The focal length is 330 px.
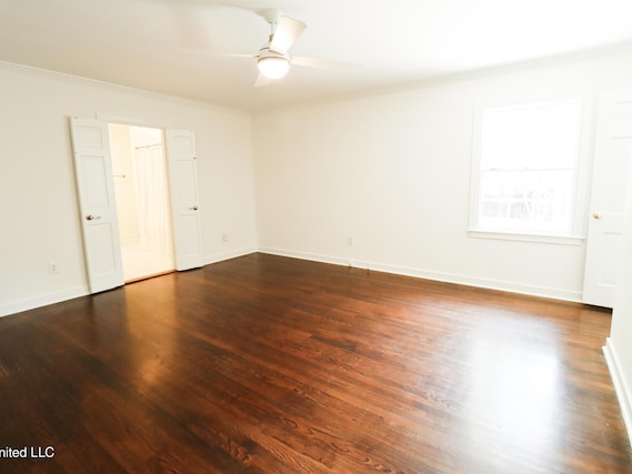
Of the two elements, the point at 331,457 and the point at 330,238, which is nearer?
the point at 331,457

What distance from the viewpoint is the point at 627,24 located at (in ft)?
8.84

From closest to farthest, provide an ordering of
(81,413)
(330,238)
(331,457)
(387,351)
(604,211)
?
(331,457) < (81,413) < (387,351) < (604,211) < (330,238)

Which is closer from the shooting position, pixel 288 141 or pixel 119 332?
pixel 119 332

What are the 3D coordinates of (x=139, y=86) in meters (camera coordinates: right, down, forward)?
(-2.25, -1.92, 4.16)

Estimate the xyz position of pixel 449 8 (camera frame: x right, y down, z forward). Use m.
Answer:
(0.96, -1.65, 2.39)

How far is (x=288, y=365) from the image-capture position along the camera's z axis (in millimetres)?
2437

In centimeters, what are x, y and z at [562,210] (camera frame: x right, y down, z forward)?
(271, -29, 366)

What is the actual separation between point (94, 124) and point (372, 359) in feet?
13.5

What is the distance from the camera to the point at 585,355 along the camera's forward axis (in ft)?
8.23

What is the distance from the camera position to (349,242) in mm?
5140

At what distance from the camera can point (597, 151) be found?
3.24 meters

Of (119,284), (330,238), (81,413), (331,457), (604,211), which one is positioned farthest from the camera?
(330,238)

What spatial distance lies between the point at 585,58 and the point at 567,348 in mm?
2788

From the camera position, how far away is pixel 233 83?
4113 millimetres

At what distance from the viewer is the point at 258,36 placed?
9.20 ft

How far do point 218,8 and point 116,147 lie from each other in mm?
5659

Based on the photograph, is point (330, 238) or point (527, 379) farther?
point (330, 238)

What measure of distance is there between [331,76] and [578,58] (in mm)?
2481

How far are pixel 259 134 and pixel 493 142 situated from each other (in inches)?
149

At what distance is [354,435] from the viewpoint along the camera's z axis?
177cm

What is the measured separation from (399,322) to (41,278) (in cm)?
396

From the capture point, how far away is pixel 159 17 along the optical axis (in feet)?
8.01
